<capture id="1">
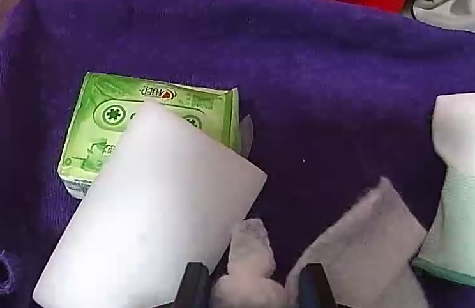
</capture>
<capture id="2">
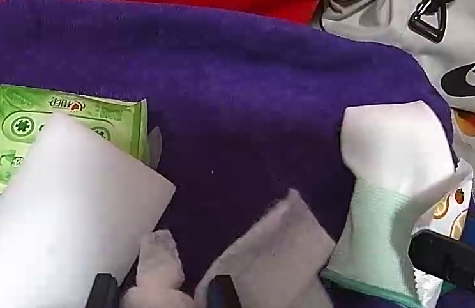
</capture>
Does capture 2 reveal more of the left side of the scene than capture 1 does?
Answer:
no
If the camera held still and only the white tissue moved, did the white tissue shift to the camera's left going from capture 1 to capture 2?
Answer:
yes
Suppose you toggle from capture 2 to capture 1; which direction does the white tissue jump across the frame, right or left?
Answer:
right
